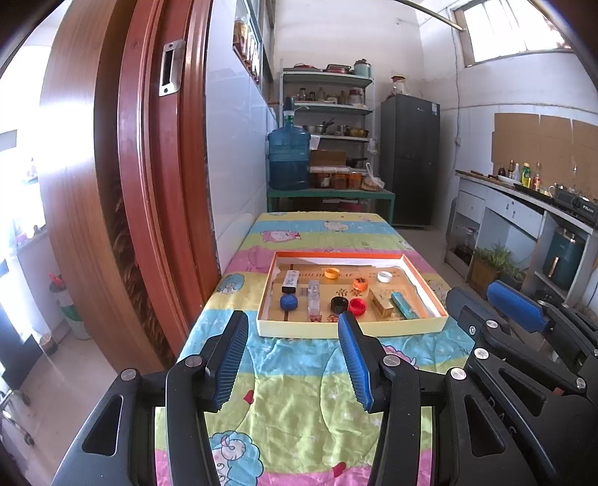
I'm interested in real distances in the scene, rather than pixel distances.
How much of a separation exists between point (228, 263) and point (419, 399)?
0.531 meters

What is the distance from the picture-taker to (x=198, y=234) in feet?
1.264

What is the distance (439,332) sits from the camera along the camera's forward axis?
1.022 ft

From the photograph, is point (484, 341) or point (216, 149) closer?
point (484, 341)

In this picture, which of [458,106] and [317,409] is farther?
[458,106]

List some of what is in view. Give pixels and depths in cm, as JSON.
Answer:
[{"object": "cartoon-print quilted tablecloth", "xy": [284, 404], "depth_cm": 22.5}]

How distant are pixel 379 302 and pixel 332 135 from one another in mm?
2275

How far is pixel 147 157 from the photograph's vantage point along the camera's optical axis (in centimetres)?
28.8

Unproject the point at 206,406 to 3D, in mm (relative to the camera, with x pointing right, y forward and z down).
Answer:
(-30, 62, 51)

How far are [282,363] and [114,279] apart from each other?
423mm

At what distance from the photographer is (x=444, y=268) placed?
5.104 ft

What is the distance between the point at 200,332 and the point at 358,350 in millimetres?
305

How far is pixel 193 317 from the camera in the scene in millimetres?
434

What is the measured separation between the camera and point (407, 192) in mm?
2217

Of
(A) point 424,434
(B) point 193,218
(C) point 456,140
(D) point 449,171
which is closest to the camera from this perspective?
(A) point 424,434

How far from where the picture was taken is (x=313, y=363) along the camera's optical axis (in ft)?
0.920

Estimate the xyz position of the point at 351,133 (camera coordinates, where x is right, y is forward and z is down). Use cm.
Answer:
(60.8, 217.2, -131.8)

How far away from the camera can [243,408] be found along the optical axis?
217 mm
